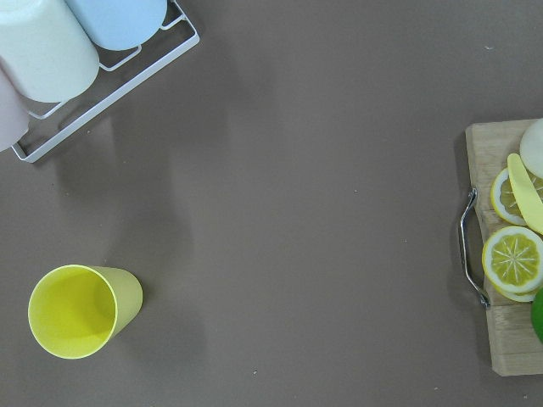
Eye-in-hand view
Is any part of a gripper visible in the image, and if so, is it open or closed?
No gripper is visible
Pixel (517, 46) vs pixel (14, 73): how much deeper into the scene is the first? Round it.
0.10 m
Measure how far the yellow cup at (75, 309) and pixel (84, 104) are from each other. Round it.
0.21 m
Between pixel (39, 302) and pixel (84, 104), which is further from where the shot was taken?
Pixel (84, 104)
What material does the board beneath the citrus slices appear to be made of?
Light-coloured wood
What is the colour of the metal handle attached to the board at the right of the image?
Silver
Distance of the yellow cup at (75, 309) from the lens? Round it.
0.38 m
